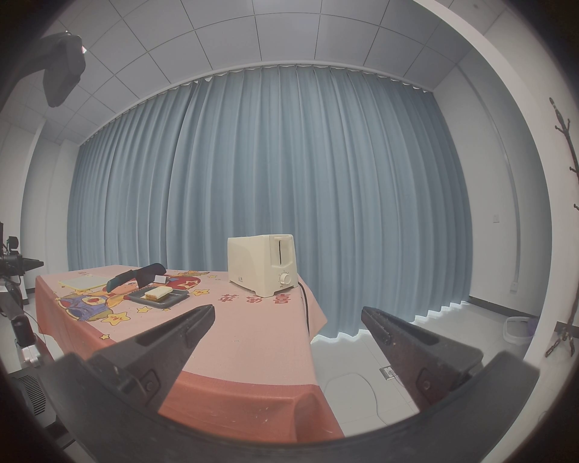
In this image, is point x=266, y=210 over 0.49 meters away from the camera? Answer in JSON. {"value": true}
What's the distance from my viewpoint to point x=361, y=180 (meters)? Answer in JSON. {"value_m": 1.22}
What's the camera's distance to point x=179, y=345 (meters)? Answer in JSON. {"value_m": 0.06}
What's the camera's distance to point x=300, y=237 (meters)? Answer in JSON. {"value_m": 1.23}
So how far away from us is point x=348, y=119 in this picture (meters)? Answer in JSON. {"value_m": 1.24}
What is the depth value of point x=293, y=203 (meters)? Answer in JSON. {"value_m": 1.23}
